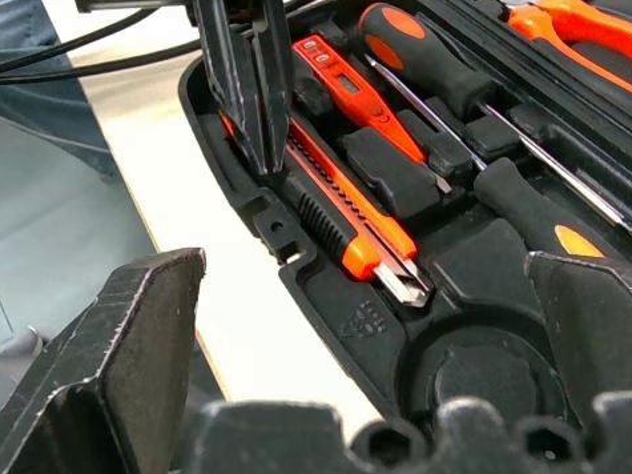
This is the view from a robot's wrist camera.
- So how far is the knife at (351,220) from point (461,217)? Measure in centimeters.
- Approximately 4.7 centimeters
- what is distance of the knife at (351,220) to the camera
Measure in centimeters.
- Approximately 20.2 centimeters
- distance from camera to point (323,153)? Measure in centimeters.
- Approximately 22.7 centimeters
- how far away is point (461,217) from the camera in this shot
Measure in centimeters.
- Approximately 21.4 centimeters
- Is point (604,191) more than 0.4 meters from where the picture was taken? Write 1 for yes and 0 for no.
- 0
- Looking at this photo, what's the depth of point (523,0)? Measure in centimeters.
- Approximately 26.8 centimeters
